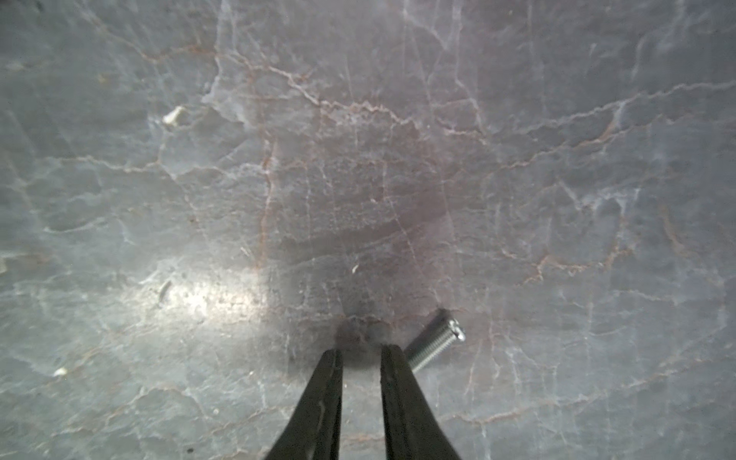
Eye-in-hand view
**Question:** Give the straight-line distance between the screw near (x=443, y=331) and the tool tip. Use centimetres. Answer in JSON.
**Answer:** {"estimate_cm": 3.5}

